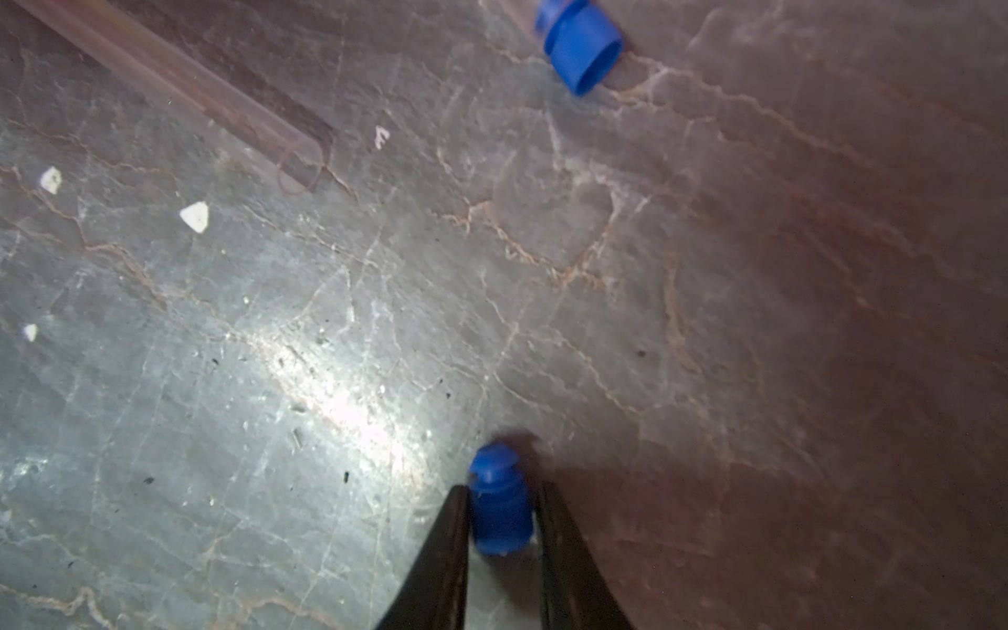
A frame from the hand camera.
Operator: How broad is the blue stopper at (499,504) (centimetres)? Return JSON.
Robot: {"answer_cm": 1.5}
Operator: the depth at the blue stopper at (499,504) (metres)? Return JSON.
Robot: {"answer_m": 0.089}
